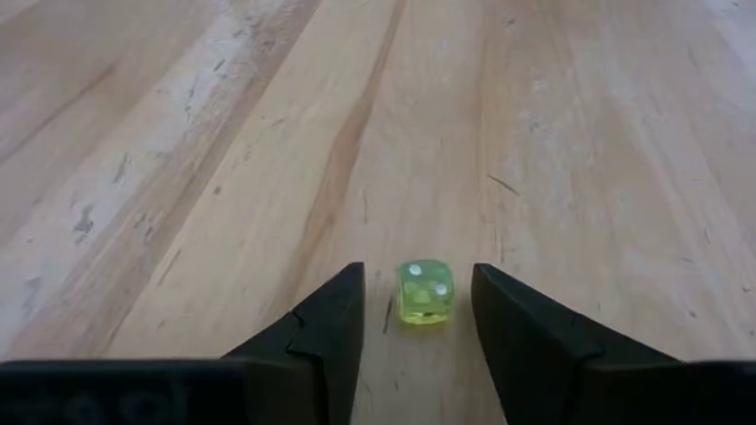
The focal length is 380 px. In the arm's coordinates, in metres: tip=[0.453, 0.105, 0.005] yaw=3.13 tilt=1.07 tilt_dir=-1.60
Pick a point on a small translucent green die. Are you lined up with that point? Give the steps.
Small translucent green die: at (424, 293)
Spot straight below the gripper: (416, 279)
Error right in the image ≈ 0.001 m
Error up in the image ≈ -0.007 m
Image right, in the arm's axes = (cos(yaw), sin(yaw)) = (cos(3.13), sin(3.13)) = (-1.000, 0.012)
Image up, in the arm's axes = (-sin(yaw), cos(yaw)) = (-0.012, -1.000)
Move = error right · image right + error up · image up = 0.001 · (-1.000, 0.012) + (-0.007) · (-0.012, -1.000) = (-0.001, 0.007) m
Goal = tip + move = (0.453, 0.105) + (-0.001, 0.007) = (0.452, 0.112) m
Distance to move = √((-0.001)² + 0.007²) = 0.007 m
Lined up (within 0.02 m)? 0.007 < 0.02, so yes
